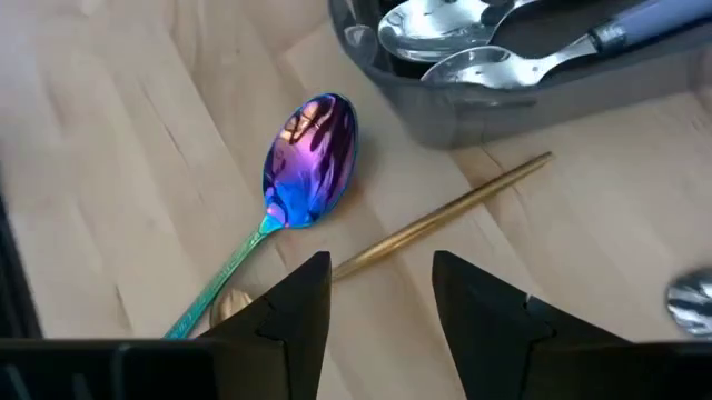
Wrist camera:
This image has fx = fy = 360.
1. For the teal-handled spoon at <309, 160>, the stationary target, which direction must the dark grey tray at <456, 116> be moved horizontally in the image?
left
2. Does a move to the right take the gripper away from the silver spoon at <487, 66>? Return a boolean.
false
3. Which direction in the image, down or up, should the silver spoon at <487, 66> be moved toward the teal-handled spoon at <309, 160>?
down
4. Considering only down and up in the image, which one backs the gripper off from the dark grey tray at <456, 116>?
down
